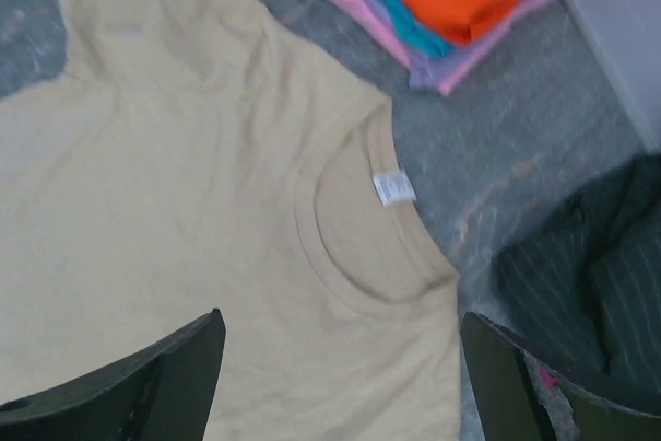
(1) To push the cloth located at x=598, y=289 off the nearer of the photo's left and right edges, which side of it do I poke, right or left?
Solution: Left.
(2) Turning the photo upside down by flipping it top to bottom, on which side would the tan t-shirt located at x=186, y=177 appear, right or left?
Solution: Left.
